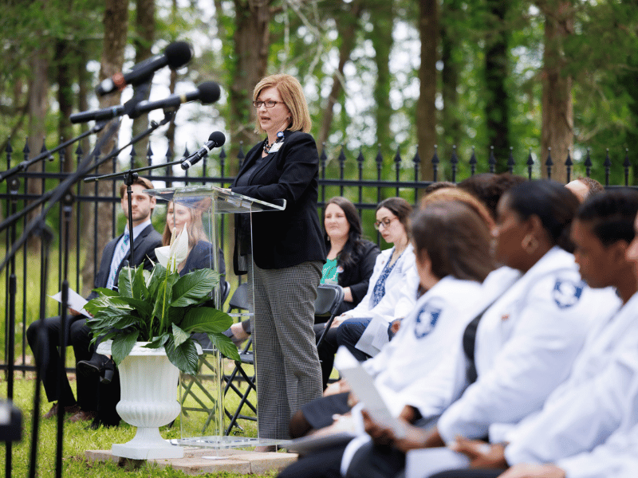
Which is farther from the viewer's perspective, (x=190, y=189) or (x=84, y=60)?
(x=84, y=60)

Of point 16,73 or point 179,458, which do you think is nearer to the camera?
point 179,458

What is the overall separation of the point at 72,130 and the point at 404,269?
2344cm

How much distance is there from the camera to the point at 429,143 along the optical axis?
26.6 m

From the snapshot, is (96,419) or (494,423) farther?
(96,419)

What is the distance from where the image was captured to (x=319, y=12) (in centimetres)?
3031

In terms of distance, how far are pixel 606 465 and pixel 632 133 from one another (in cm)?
2412

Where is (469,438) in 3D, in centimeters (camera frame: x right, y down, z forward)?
(40, 54, 391)

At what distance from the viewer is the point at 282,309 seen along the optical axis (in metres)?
7.88

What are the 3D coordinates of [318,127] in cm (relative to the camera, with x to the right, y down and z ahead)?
(-1, -307, 4022)

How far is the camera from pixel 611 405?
11.1 feet

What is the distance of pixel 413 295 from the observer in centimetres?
915

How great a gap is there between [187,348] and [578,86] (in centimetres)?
1430

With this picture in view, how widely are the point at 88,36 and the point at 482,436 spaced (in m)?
23.7

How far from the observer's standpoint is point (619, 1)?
1958 centimetres

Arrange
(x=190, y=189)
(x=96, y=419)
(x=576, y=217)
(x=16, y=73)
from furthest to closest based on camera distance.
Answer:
(x=16, y=73)
(x=96, y=419)
(x=190, y=189)
(x=576, y=217)

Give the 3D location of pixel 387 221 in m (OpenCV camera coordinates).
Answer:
(0.51, -0.13, 10.83)

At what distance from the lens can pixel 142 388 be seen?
805cm

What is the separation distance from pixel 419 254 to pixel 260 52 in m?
17.3

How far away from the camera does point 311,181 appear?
8039 mm

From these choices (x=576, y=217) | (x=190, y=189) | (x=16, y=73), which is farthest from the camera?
(x=16, y=73)

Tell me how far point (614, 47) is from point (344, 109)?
57.6 ft

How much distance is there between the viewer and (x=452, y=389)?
4.15 metres
